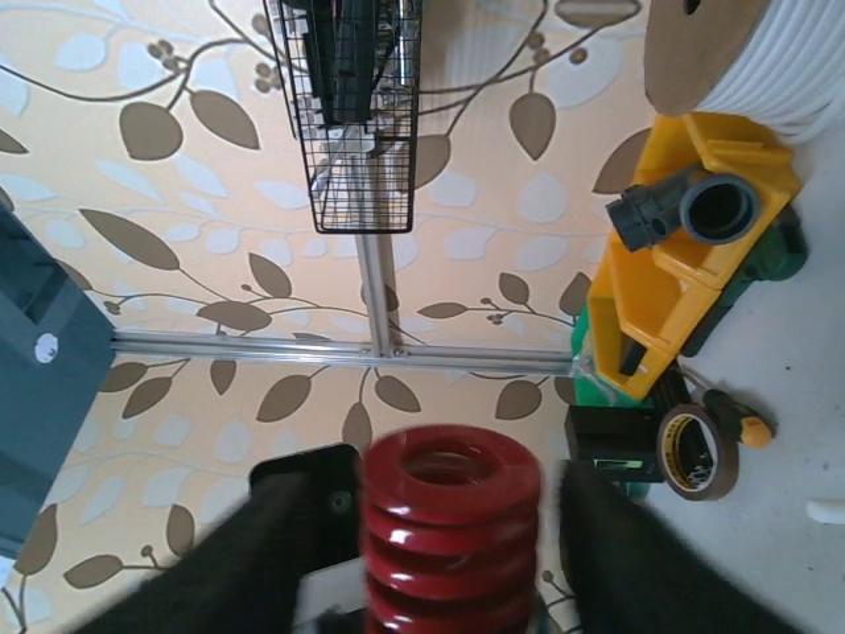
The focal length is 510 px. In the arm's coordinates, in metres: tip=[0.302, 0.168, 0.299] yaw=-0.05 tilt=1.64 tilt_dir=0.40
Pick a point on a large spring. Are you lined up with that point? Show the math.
Large spring: at (450, 498)
Spot straight below the gripper: (428, 492)
Offset right in the picture ≈ -0.004 m
Offset up in the picture ≈ -0.013 m
Picture right, in the arm's axes = (cos(yaw), sin(yaw)) = (cos(-0.05), sin(-0.05)) = (0.999, -0.050)
Picture up, in the arm's axes = (-sin(yaw), cos(yaw)) = (0.050, 0.999)
Move = offset right × picture right + offset up × picture up = -0.004 × (0.999, -0.050) + (-0.013) × (0.050, 0.999) = (-0.005, -0.013) m
Goal = tip + move = (0.302, 0.168) + (-0.005, -0.013) = (0.297, 0.155) m
Length of the move = √((-0.005)² + (-0.013)²) = 0.014 m
Lined up (within 0.02 m)? 0.014 < 0.02, so yes
